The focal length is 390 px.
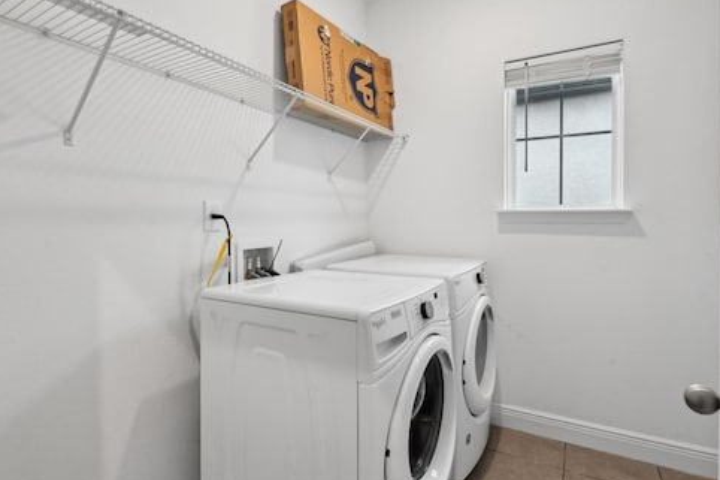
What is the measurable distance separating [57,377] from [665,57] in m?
2.73

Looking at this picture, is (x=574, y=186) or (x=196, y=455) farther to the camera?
(x=574, y=186)

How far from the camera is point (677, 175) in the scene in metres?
1.85

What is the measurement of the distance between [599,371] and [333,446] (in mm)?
1635

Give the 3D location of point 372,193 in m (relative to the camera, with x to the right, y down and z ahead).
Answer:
(0.08, -0.32, 2.64)

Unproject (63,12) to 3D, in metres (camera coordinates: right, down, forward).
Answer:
(-0.83, -0.64, 1.08)

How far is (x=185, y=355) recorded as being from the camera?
147 centimetres

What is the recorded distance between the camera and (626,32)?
193cm

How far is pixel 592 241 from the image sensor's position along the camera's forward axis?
6.66ft

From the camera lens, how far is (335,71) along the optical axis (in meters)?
1.99

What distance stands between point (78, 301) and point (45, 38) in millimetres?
746

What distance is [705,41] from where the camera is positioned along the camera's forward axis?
178 cm

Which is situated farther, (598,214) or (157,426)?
(598,214)

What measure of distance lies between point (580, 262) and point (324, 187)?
143cm

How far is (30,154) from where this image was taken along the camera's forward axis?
1041mm

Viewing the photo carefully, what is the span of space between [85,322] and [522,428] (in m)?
2.17

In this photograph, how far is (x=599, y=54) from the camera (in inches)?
78.1

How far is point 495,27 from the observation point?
7.28 ft

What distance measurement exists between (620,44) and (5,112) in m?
2.49

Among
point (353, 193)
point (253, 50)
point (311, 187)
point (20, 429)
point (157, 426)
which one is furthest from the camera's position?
point (353, 193)

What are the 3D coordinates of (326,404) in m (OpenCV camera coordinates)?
(-0.09, 0.45, 1.08)

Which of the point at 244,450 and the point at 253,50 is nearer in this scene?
the point at 244,450

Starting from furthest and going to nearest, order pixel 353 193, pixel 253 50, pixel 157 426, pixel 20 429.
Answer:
pixel 353 193 → pixel 253 50 → pixel 157 426 → pixel 20 429
